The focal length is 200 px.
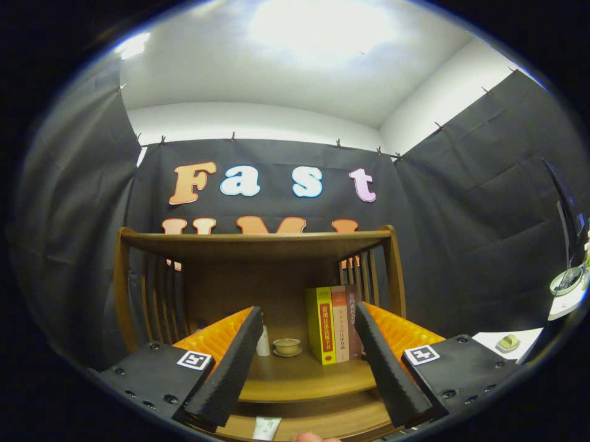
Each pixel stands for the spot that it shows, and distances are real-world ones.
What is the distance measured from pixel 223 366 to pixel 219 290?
65.9cm

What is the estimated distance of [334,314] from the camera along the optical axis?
19.31 inches

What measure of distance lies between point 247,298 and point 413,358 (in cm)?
68.0

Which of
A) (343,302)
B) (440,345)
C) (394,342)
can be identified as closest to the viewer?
(440,345)

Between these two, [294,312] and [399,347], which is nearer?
[399,347]

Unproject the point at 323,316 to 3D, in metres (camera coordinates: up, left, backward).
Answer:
(-0.298, -0.074, -0.487)

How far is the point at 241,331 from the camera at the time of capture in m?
0.104

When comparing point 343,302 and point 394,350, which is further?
point 343,302

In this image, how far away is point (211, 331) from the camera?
98mm

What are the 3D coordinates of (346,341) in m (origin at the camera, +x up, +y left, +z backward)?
(-0.391, -0.141, -0.458)

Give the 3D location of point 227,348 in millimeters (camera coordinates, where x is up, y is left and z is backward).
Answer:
(-77, 38, -82)

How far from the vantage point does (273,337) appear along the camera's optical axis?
0.604 metres

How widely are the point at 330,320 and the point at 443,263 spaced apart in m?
0.954

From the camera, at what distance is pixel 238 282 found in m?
0.668

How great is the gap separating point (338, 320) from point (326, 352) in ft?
0.382

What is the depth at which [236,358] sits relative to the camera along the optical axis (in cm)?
7.8

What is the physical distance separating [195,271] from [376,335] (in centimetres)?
70.9

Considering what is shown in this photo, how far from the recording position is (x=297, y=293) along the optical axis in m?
0.687

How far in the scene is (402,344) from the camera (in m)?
0.074

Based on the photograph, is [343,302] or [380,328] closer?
[380,328]

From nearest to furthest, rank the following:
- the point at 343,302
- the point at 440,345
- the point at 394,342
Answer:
the point at 440,345 < the point at 394,342 < the point at 343,302

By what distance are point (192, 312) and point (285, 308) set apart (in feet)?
1.141

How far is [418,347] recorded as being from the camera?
67 millimetres
